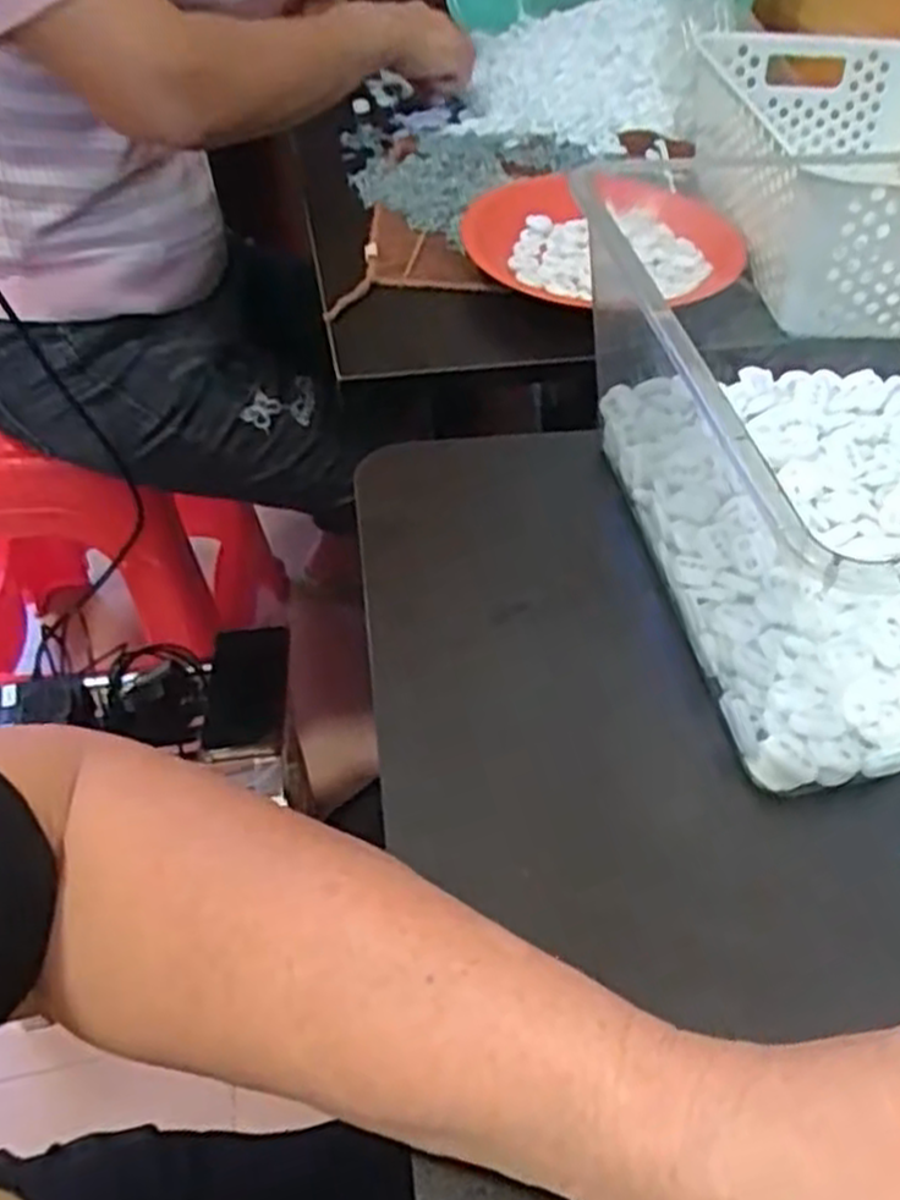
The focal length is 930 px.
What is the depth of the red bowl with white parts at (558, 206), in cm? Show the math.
Edge pixels: (461, 240), (744, 240)
Physical size ~ 20.4 cm
Size in pixels = 744 - 461 = 283 px
Distance from the camera = focal length * physical size / size in pixels = 930 * 20.4 / 283 = 67.0 cm
